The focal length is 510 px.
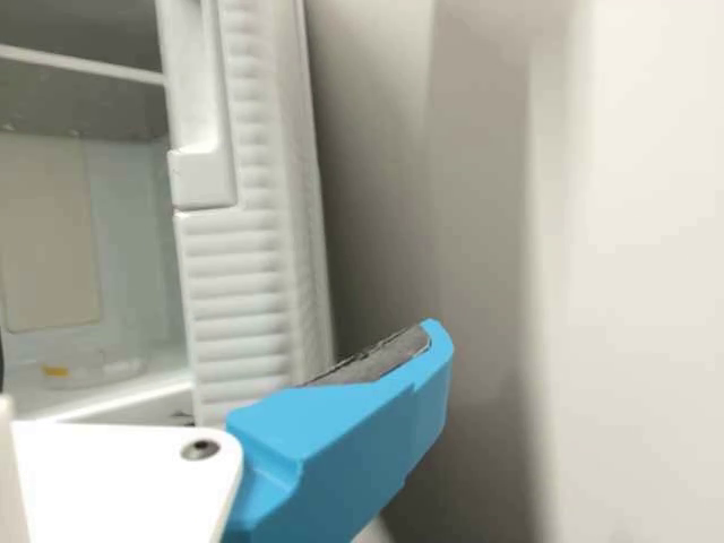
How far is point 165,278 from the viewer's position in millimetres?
678
